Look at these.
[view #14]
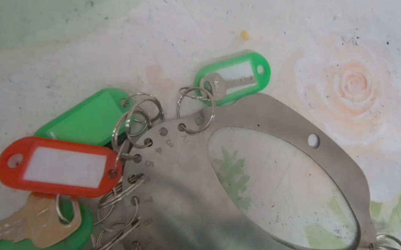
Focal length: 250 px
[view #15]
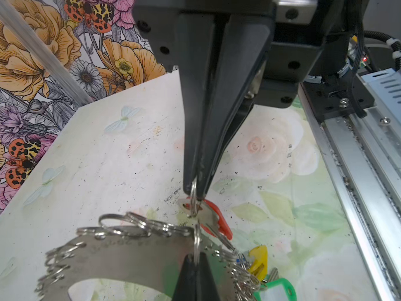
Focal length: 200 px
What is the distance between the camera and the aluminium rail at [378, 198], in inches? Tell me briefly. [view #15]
Looks like 8.1 inches.
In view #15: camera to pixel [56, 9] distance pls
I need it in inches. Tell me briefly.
Roughly 23.4 inches from the viewpoint.
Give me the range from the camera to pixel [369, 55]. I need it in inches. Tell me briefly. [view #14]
Somewhere near 6.9 inches.
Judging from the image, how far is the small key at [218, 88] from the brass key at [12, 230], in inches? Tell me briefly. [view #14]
Straight line: 4.4 inches.
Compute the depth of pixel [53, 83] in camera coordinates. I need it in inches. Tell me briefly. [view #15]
28.2 inches or so.
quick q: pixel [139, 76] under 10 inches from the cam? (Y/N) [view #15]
N.
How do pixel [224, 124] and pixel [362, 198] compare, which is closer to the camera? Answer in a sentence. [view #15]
Pixel [224, 124] is nearer the lens.
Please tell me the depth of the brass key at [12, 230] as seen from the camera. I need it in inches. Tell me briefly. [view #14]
Approximately 4.7 inches.
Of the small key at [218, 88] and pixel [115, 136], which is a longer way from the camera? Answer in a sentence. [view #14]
It's the small key at [218, 88].
